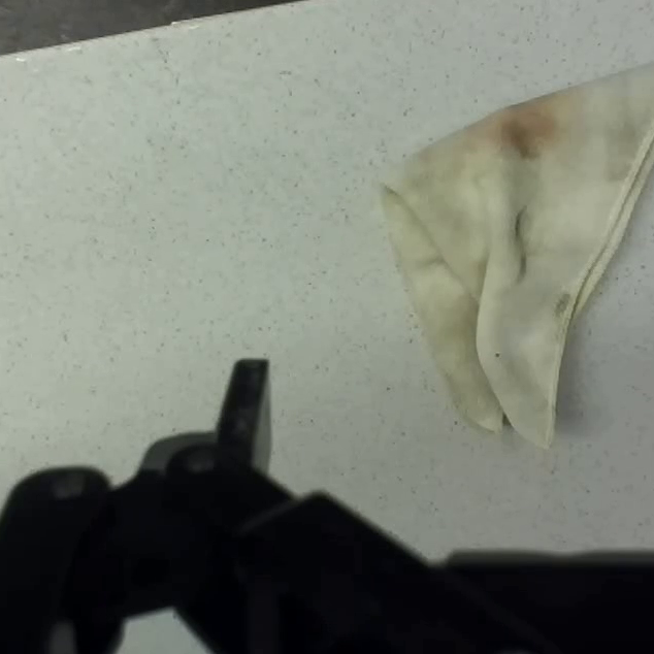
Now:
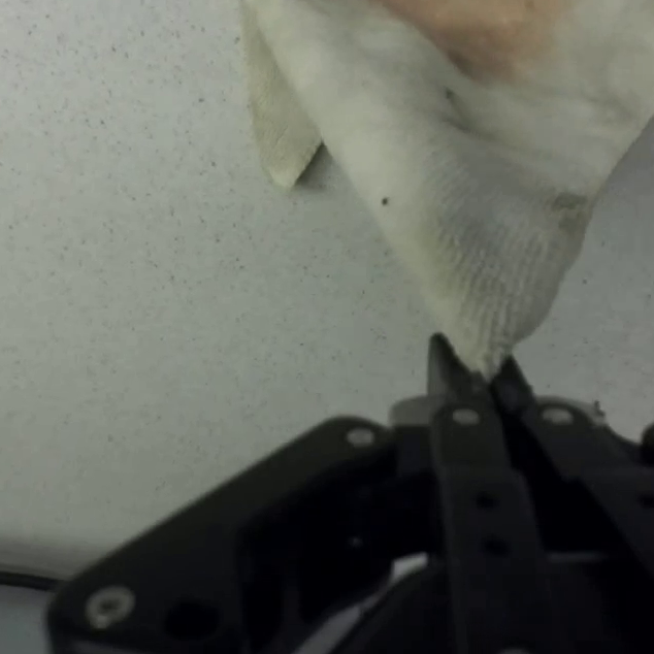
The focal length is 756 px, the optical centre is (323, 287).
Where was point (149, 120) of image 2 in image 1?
[354, 407]
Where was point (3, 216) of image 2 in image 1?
hidden
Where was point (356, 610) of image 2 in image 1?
on the gripper
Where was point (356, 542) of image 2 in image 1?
on the gripper
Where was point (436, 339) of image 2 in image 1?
on the gripper
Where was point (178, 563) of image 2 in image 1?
on the gripper
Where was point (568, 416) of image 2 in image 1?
on the gripper
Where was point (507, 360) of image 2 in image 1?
on the gripper
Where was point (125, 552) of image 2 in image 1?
on the gripper
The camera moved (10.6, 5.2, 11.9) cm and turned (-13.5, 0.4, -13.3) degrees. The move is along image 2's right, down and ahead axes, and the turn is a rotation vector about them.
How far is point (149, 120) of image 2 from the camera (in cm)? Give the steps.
Match in image 1: (354, 407)
Lens distortion: small
Corrected for the turn = (354, 407) rotated by (13.5, -0.4, 13.3) degrees = (341, 233)
Disparity in x = 341 − 149 = 192 px
Pixels from centre = 341 − 323 = 18 px
Depth = (focal length × move right − pixels from centre × move ahead) / disparity = (756 × 10.6 − 18 × 11.9) / 192 = (8013.6 − 214.2) / 192 = 7799.4 / 192 = 40.6 cm
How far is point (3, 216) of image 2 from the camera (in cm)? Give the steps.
Match in image 1: hidden, so can't triangulate
Estimated depth ≈ 43.8 cm
